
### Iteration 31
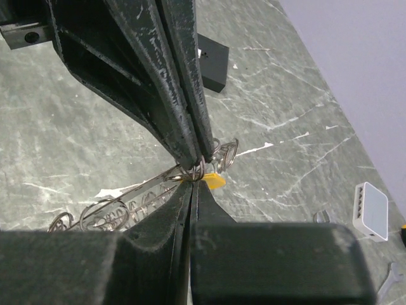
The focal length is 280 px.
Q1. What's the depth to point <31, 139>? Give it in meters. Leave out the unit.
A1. 0.345

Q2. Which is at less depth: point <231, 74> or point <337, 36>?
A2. point <231, 74>


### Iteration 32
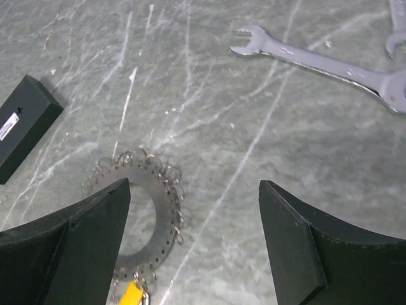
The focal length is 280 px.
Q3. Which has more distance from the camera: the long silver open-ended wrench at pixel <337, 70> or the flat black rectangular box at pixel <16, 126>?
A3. flat black rectangular box

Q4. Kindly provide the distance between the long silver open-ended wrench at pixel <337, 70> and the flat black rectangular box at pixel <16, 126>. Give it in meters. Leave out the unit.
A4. 0.463

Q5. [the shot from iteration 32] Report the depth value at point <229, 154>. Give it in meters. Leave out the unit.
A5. 0.312

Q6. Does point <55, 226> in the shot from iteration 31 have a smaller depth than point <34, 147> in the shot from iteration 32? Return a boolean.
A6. True

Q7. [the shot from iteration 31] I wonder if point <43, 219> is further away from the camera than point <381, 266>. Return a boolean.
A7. False

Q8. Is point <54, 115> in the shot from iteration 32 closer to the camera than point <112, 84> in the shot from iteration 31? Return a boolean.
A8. False

